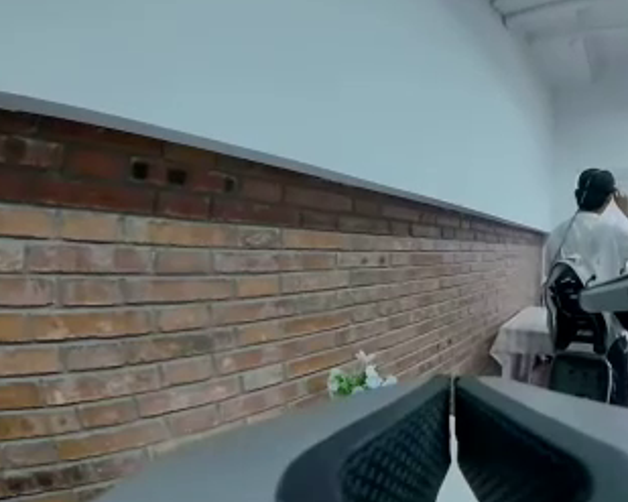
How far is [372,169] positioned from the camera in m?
0.82

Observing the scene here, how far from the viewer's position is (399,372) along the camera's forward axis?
1131mm

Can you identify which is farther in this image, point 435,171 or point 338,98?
point 435,171

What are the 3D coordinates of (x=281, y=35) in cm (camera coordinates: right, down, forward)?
(-10.4, -46.9, 62.6)

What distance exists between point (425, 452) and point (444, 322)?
1383mm

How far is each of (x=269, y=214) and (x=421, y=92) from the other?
66.6 centimetres

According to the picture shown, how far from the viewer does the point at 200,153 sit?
702 millimetres

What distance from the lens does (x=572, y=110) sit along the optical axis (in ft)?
7.28

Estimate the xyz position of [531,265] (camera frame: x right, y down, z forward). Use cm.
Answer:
(187.6, 15.7, 223.2)

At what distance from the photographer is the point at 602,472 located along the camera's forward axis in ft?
0.12

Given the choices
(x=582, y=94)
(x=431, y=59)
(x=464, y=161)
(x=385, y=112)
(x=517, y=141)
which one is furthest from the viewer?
(x=582, y=94)

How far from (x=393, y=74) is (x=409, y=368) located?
1094 mm

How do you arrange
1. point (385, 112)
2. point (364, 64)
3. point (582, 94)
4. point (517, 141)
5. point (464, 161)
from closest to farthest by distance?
point (364, 64) < point (385, 112) < point (464, 161) < point (517, 141) < point (582, 94)

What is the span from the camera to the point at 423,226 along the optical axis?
120.5cm

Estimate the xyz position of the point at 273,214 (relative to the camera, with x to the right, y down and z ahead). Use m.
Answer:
(-0.104, -0.092, 0.818)

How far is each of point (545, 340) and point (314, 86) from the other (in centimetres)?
178.4

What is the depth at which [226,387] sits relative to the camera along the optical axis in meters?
0.75

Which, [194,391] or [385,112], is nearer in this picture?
[194,391]

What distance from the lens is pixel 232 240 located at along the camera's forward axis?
0.76m

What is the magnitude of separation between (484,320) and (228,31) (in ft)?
5.89

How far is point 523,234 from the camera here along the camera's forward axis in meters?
2.06

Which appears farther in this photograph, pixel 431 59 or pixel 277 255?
pixel 431 59

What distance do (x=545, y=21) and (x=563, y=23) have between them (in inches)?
6.37
